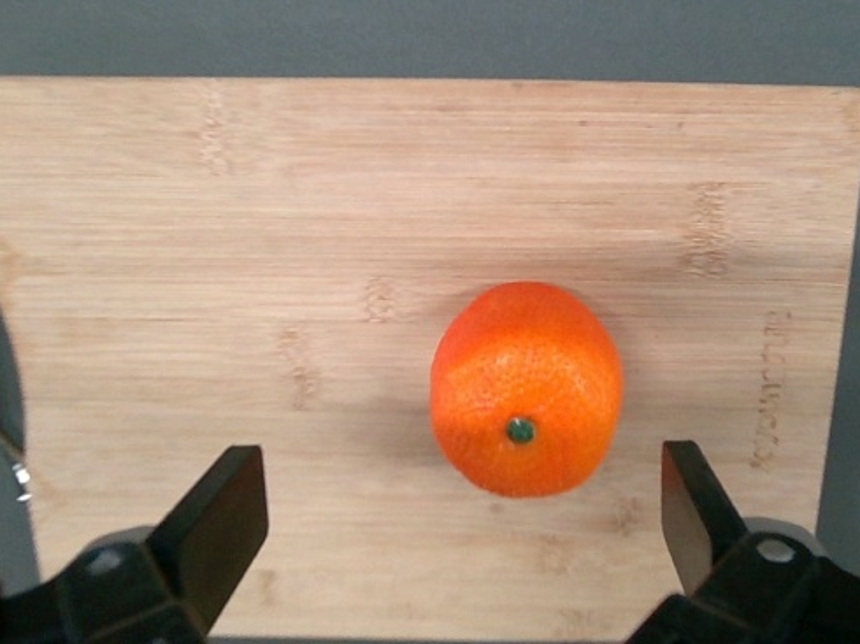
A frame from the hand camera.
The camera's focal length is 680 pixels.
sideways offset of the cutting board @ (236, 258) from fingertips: left 9 centimetres
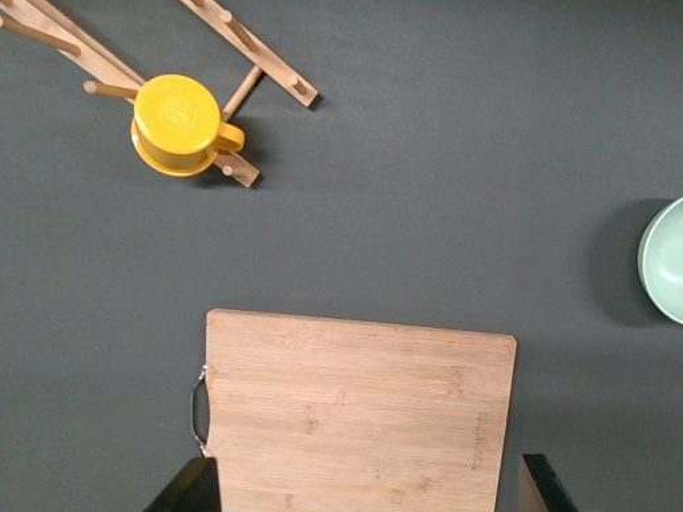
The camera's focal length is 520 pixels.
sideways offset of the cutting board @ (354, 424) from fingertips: left 5 centimetres
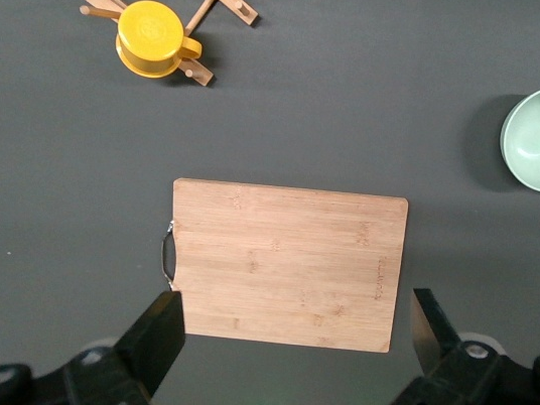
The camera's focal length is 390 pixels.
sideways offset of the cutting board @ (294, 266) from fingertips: left 3 centimetres
